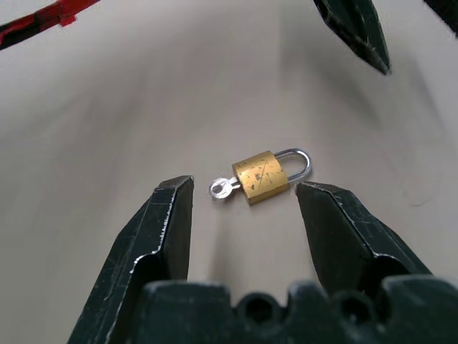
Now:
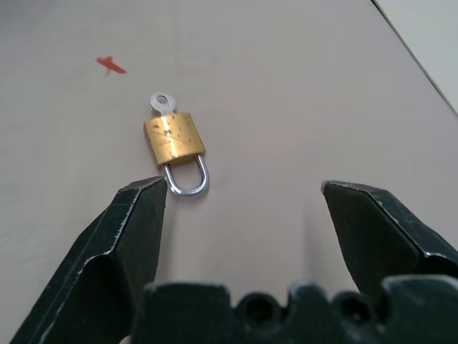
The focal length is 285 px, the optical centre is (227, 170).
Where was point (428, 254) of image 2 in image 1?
on the gripper
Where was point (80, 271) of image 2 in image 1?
on the gripper
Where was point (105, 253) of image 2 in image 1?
on the gripper
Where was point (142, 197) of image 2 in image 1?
on the gripper
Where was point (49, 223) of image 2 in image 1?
out of view
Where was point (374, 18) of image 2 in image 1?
out of view
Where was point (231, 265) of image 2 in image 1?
out of view
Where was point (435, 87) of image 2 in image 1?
out of view
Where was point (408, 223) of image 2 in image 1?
on the gripper
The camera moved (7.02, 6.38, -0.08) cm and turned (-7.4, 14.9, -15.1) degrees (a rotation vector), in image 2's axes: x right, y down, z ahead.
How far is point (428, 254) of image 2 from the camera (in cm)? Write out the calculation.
Match in image 1: it moves with the camera, so can't triangulate
Estimated depth ≈ 5.7 cm
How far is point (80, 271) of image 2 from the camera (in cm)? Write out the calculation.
Match in image 1: it moves with the camera, so can't triangulate
Estimated depth ≈ 5.5 cm
